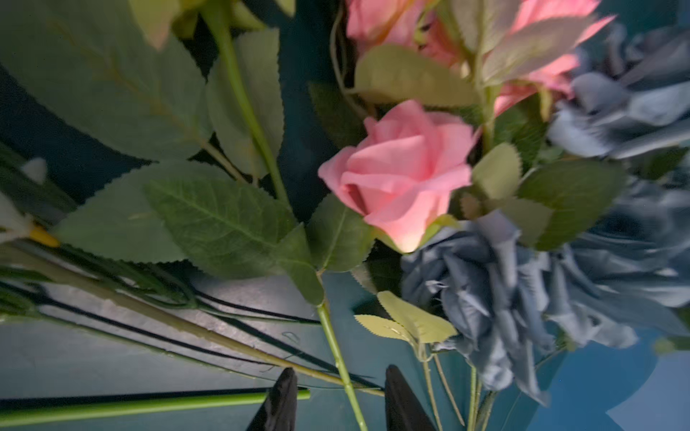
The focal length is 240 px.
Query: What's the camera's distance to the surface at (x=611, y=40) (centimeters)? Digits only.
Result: 10.9
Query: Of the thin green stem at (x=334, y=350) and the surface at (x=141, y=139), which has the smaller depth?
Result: surface at (x=141, y=139)
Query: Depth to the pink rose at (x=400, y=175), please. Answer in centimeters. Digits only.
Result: 8.5
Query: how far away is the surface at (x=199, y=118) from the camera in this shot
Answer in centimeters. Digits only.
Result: 9.3
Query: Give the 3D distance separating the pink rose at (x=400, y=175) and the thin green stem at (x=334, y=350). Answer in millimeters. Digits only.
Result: 108
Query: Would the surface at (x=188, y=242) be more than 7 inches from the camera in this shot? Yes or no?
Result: No.
